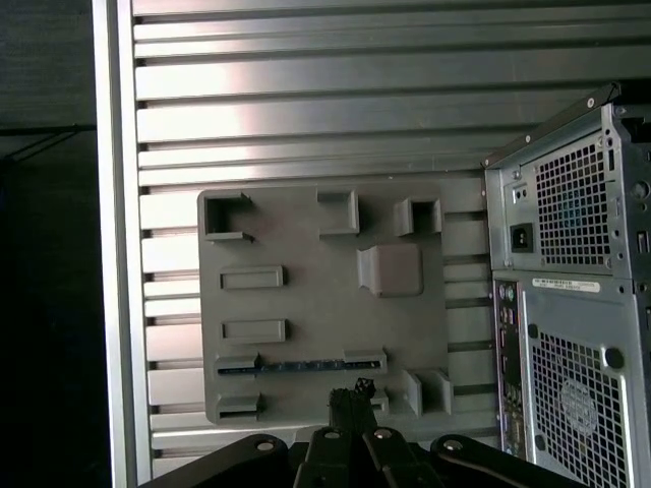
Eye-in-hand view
Input: How much more distant than the grey holder tray located at <306, 234> is pixel <92, 169> (meters)?
Output: 0.799 m.
Input: depth from camera for pixel <520, 290>
Give it in meters.
Output: 0.309 m.
Input: Tell me the distance between the camera and pixel <273, 389>. Give it in meters.
Output: 0.357 m.
Input: Estimate how far the grey holder tray located at <306, 234> lies from pixel <162, 319> in the physical scene. Give it in meters.
Output: 0.153 m.
